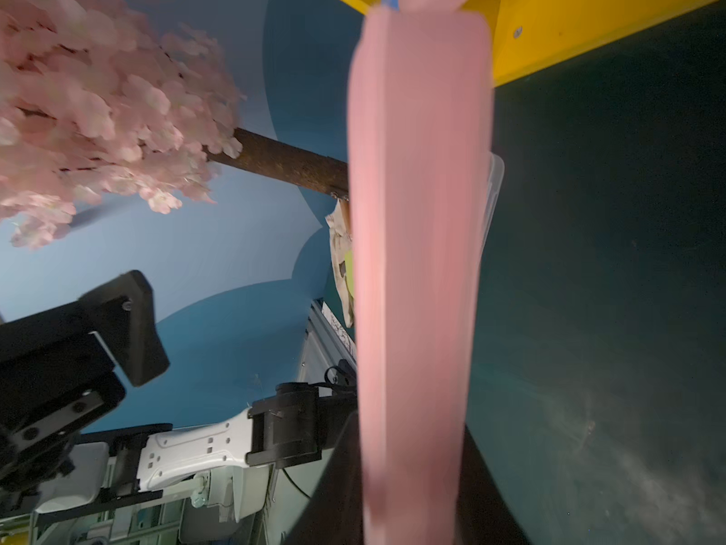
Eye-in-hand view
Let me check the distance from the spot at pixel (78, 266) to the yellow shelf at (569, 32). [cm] 77.0 cm
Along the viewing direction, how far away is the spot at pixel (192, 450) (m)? Depth: 0.420 m.
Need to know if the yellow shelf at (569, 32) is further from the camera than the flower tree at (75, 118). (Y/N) N
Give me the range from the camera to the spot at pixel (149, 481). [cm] Looks like 43.1 cm.
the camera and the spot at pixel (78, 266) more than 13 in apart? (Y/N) Y
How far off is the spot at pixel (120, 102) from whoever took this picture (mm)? Around 297 mm.
